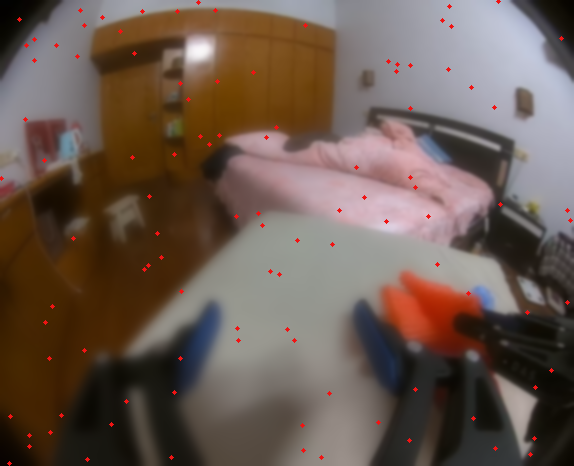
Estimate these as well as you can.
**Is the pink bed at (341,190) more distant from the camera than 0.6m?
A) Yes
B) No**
A

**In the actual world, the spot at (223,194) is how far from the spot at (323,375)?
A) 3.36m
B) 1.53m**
B

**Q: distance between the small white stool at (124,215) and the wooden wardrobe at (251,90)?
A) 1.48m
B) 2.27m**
B

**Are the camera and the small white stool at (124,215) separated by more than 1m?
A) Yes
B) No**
A

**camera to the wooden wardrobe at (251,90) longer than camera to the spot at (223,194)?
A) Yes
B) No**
A

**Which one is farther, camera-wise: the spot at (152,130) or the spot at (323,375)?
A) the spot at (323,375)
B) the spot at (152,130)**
B

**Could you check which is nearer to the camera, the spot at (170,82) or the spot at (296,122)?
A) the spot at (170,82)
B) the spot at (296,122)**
A

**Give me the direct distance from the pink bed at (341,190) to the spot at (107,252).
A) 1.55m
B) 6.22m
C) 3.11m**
A

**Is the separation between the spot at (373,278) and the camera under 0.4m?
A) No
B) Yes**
B

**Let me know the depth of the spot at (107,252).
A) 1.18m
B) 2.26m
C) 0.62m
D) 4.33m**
A

